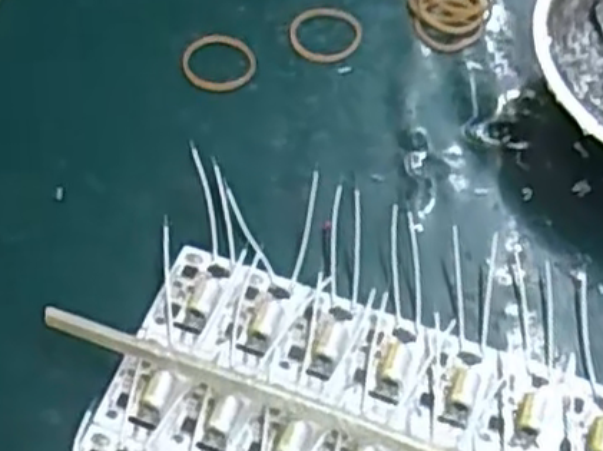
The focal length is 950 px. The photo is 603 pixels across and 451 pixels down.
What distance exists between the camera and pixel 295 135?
36.7cm

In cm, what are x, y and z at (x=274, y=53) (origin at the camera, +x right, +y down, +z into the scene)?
(-1.1, -7.1, 39.0)

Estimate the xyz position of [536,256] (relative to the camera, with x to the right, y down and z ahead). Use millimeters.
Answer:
(83, 11, 340)

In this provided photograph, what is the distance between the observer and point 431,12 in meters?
0.402

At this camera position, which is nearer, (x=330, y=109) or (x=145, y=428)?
(x=145, y=428)

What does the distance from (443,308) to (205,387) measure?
83 mm

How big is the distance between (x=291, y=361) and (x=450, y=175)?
96 millimetres

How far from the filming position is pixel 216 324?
32.0cm

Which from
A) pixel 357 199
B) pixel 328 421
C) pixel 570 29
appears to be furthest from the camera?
pixel 570 29

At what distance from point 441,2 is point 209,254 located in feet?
0.511

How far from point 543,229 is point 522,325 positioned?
4.1 cm

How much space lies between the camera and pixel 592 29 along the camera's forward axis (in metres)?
0.384

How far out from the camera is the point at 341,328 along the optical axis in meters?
0.318

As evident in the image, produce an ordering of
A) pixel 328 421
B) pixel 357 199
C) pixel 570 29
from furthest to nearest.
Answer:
pixel 570 29 > pixel 357 199 > pixel 328 421

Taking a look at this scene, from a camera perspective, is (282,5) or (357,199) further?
(282,5)

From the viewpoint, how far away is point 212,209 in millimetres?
340

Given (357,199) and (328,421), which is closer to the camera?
(328,421)

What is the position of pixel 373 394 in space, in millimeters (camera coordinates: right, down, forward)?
(23, 54, 310)

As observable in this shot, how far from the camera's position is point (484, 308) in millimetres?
327

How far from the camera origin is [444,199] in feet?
1.150

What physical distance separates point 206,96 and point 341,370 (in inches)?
5.08

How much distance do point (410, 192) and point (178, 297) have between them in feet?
0.306

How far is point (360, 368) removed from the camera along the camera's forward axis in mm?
314
